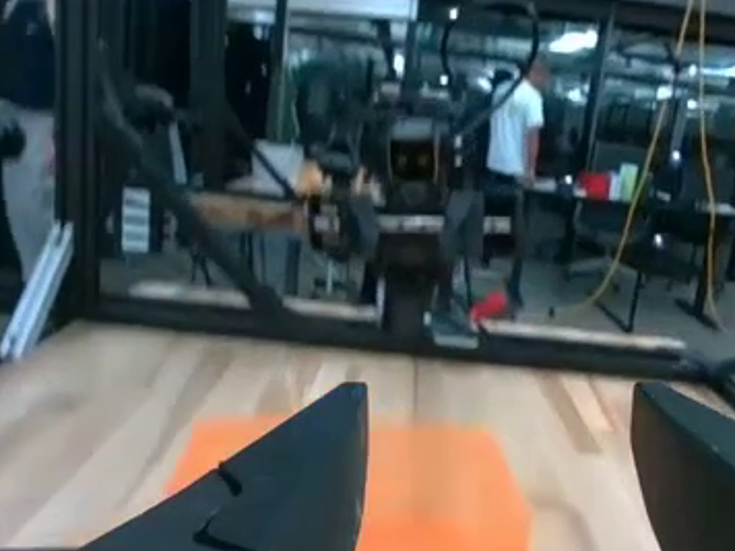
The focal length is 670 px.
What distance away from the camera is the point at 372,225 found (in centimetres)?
57.9

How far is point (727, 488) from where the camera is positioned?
2.79 inches

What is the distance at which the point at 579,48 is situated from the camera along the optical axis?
4325 millimetres

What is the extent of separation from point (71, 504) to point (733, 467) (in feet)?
1.470

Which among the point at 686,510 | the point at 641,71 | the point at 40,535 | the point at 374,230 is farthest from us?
the point at 641,71

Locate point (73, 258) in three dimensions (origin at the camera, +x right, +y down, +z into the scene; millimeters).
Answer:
(-309, -16, 756)

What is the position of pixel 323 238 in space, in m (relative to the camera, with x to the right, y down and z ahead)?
(-0.037, -0.032, 0.607)

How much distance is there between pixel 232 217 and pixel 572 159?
307.0cm

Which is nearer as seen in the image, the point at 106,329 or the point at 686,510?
the point at 686,510

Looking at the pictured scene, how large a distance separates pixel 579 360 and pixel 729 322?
3.588 metres

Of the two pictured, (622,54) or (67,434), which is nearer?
(67,434)

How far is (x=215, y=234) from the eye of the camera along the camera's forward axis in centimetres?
75.3

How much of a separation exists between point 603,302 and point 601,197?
0.598m

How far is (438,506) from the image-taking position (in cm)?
44.2

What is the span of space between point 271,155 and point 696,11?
11.357ft

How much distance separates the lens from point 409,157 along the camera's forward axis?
0.583 metres

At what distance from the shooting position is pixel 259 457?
7.9 cm

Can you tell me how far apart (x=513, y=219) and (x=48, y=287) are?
46.9 centimetres

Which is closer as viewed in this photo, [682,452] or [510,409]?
[682,452]

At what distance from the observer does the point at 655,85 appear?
168.66 inches

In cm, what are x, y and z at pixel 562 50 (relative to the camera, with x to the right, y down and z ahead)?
(128.5, -147.8, 434.4)

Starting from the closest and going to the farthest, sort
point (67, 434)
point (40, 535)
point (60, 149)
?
point (40, 535) → point (67, 434) → point (60, 149)

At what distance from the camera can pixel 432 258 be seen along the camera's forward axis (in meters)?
0.595
